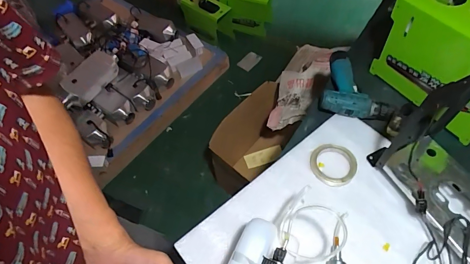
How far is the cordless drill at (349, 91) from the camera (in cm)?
83.2
